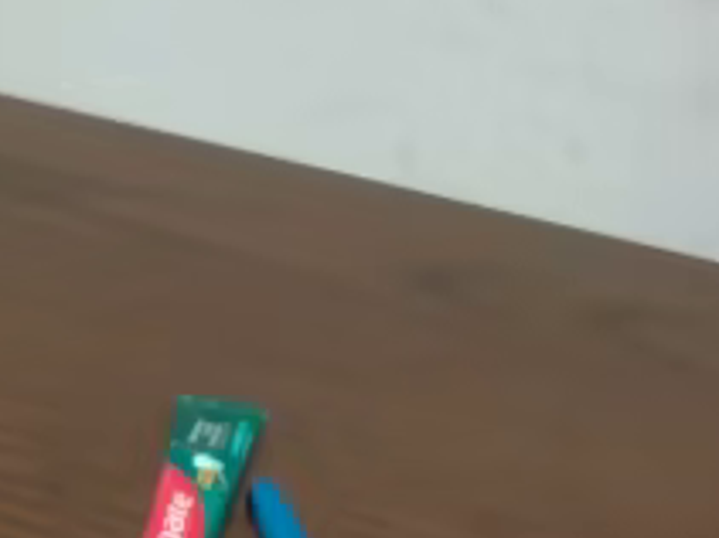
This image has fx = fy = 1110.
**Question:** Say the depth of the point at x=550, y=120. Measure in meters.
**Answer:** ~0.594 m

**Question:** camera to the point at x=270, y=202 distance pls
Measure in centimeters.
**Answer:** ~58.0 cm

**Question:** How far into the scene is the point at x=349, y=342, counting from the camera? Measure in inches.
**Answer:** ~18.7 in

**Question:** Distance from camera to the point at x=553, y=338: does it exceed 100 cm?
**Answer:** No

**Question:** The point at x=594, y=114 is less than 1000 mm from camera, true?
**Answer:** Yes

